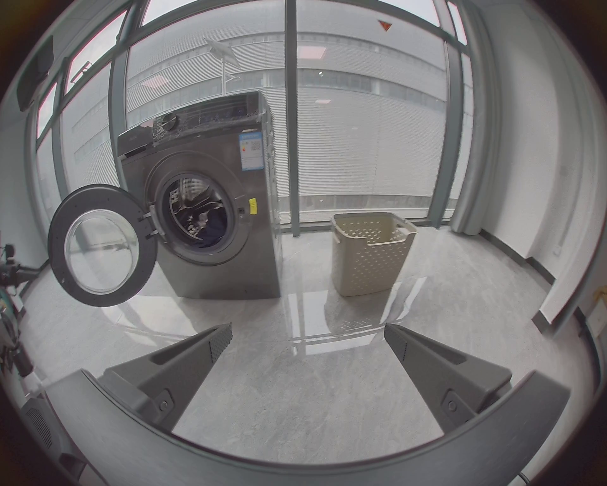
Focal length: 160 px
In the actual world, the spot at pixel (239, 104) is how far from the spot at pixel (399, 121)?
129.5cm.
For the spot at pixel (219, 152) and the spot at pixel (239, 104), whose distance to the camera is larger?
The spot at pixel (219, 152).
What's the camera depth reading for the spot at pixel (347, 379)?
45.9cm.
